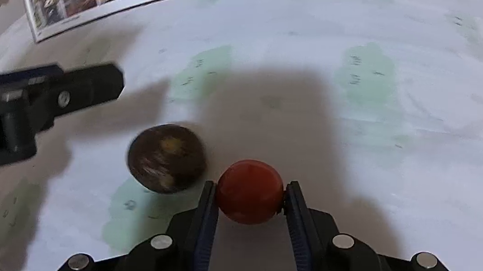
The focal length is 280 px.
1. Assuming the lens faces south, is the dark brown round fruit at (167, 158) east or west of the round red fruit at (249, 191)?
east
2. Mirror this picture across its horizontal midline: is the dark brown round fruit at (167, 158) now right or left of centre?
left
